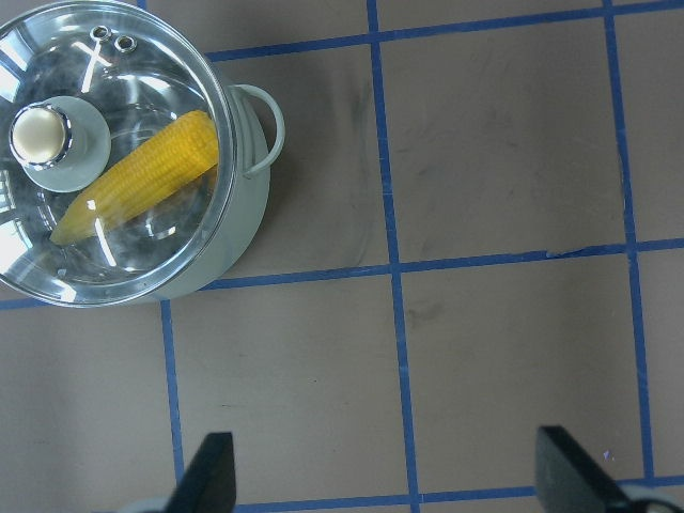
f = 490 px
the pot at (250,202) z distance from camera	44.5cm
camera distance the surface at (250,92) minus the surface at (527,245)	-10.1cm
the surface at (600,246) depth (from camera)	49.4cm
